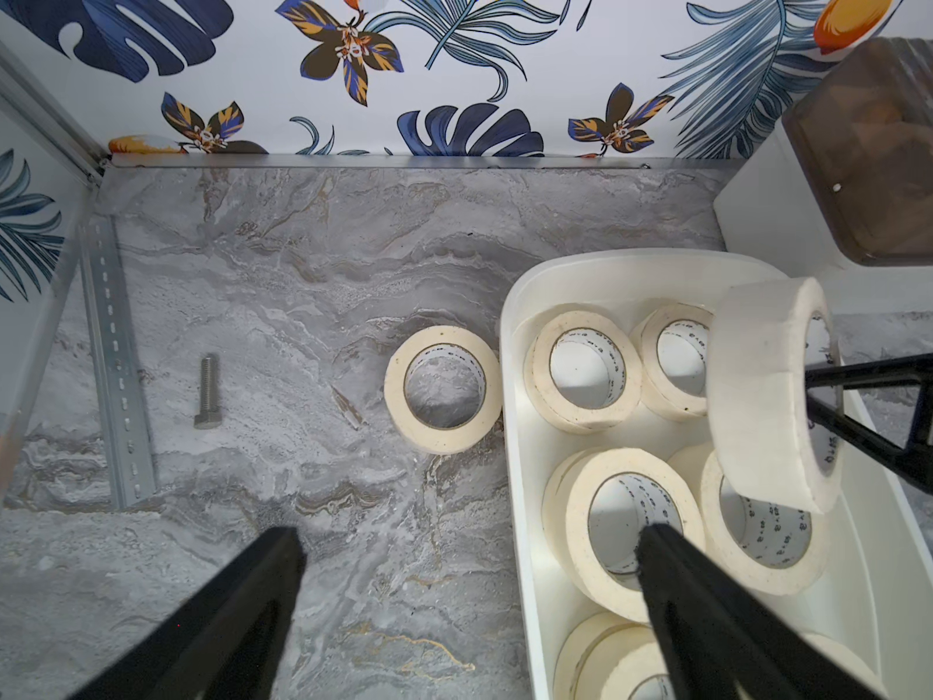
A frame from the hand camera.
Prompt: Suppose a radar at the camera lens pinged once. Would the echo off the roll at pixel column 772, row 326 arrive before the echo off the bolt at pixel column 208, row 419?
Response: Yes.

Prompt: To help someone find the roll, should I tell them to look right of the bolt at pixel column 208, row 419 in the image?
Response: Yes.

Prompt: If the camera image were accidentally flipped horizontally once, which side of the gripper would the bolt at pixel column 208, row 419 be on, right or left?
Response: Right.

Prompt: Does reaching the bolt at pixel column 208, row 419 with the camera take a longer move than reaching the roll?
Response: Yes.

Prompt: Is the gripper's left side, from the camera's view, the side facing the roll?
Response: No.

